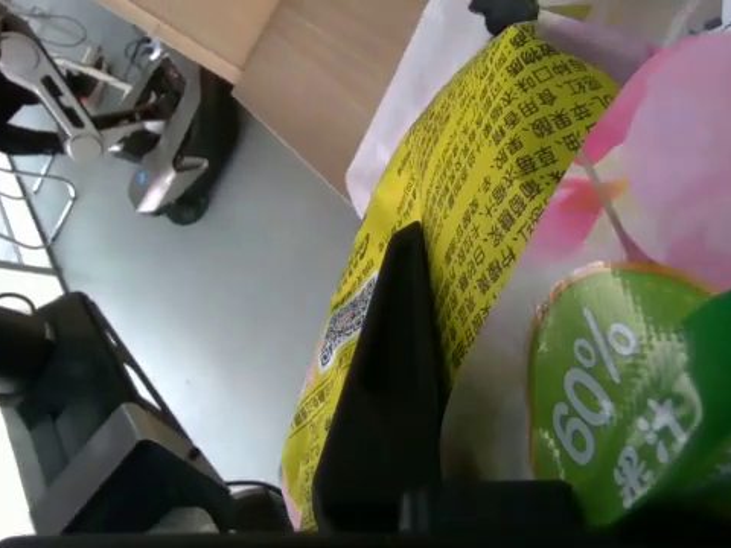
(1) Camera-to-snack bag seen at (526, 198) range in cm?
Solution: By my estimate, the snack bag seen at (526, 198) is 8.5 cm from the camera.
(2) Find the distance between the spot at (121, 92) and the camera. Measure in cm.
Solution: From the lens, the spot at (121, 92) is about 221.5 cm away.
(3) Estimate the distance from the camera to the spot at (8, 52). Measure in cm.
Solution: The spot at (8, 52) is at a depth of 138.8 cm.
(4) I'd like the distance from the camera to the spot at (212, 41). Measure in cm.
Solution: The estimated depth of the spot at (212, 41) from the camera is 64.6 cm.
(5) If you measured from the camera, would the spot at (309, 130) or the spot at (92, 239) be closer?
Solution: Between the spot at (92, 239) and the spot at (309, 130), the nearer to the camera turns out to be the spot at (309, 130).
(6) Give the depth of the spot at (166, 159) relative to the camera. Measure in cm.
Solution: In camera coordinates, the spot at (166, 159) has a depth of 171.7 cm.
(7) How far into the scene is the spot at (221, 41), counting from the camera in cm?
Solution: Relative to the camera, the spot at (221, 41) sits at a depth of 65.2 cm.
